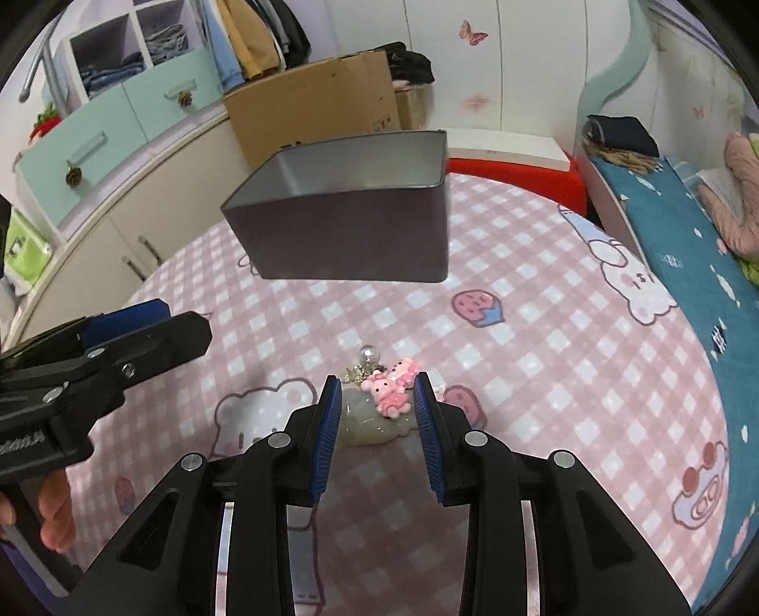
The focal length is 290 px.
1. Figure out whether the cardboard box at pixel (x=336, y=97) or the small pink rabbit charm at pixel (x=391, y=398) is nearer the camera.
The small pink rabbit charm.
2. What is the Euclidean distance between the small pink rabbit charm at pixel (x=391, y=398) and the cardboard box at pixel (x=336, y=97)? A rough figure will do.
76 cm.
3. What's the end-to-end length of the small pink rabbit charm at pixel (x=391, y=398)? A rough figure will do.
2 cm.
